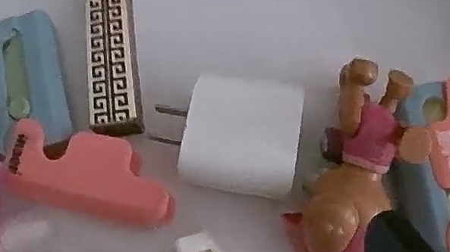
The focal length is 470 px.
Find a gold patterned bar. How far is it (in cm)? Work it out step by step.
Location: (113, 60)
Edges: (86, 54), (136, 51)
Span in pixels = sqrt((136 - 86)**2 + (54 - 51)**2) = 50 px
Real span ~ 2.2 cm
Depth = focal length * real span / span in pixels = 470 * 2.2 / 50 = 20.7 cm
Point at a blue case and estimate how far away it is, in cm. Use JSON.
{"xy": [26, 82], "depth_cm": 19.8}
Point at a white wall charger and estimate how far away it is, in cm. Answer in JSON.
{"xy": [242, 135], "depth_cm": 16.2}
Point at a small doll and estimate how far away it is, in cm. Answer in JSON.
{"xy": [348, 200], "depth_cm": 13.7}
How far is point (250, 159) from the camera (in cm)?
15.8
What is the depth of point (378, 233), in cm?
9.5
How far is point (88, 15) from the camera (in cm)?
20.9
